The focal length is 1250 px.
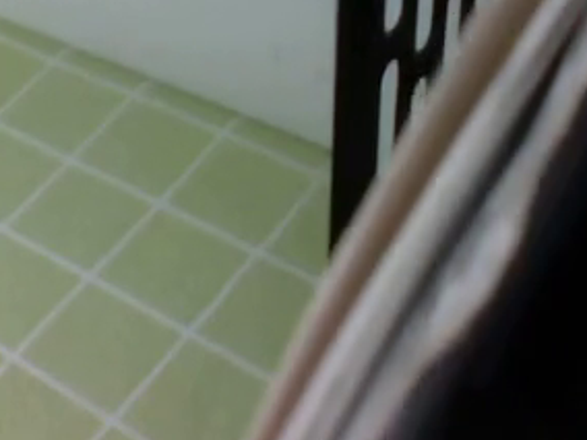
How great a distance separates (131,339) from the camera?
427mm

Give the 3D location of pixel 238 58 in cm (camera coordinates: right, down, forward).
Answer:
(-2.1, -6.2, 47.4)

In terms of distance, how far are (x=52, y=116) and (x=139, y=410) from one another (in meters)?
0.155

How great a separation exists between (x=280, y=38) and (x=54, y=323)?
130 mm

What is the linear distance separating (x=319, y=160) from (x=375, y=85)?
227mm

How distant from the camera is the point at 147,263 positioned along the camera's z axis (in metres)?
0.449

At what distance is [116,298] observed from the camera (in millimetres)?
440

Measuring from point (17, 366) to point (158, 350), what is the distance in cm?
4.9

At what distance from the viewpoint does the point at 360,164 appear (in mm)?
258

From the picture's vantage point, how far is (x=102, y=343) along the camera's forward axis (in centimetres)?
42.9

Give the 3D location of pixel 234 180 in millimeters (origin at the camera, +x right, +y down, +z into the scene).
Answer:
(-22, -15, 472)

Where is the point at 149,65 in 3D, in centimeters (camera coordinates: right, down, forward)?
(-5.9, -6.4, 51.3)

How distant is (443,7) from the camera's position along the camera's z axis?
0.850ft

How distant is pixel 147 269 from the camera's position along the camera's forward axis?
0.448m

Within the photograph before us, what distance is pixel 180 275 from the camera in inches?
17.46

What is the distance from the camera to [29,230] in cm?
46.9

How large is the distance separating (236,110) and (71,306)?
0.109 m

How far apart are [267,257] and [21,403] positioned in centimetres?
9.8
